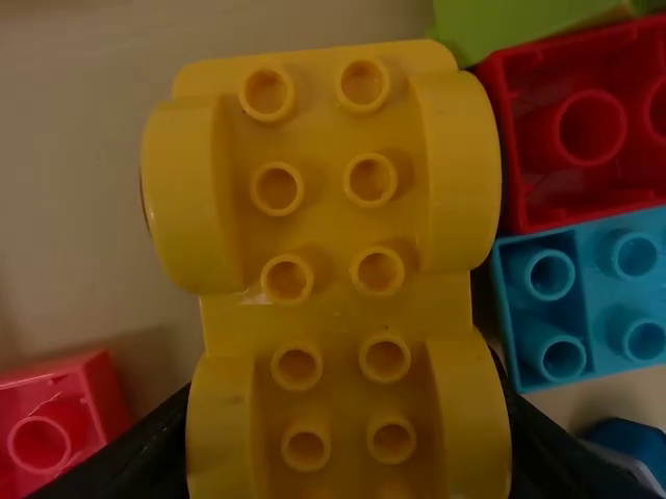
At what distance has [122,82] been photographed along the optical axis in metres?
0.089

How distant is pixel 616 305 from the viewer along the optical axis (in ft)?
0.270

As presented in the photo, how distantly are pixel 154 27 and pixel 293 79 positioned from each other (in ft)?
0.147

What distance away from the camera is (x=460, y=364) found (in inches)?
2.68

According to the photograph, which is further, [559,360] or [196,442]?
[559,360]

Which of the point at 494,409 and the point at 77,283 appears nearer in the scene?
the point at 494,409

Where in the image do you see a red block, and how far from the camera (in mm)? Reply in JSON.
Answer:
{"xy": [52, 426], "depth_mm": 90}

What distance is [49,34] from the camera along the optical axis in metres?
0.087

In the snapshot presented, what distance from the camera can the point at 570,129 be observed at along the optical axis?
0.253 ft

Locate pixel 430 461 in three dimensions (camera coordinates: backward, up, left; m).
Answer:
(-0.073, -0.038, -0.016)

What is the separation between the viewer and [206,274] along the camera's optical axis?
6.5cm

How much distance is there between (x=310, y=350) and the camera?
0.069 m

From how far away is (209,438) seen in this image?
66 millimetres

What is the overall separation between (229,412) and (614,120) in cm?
8.4

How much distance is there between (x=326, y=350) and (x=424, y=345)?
1.7cm

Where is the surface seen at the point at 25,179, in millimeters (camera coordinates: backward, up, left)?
(-91, 17, 71)

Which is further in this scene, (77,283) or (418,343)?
(77,283)

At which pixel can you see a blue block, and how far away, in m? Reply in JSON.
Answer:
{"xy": [583, 301], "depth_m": 0.082}
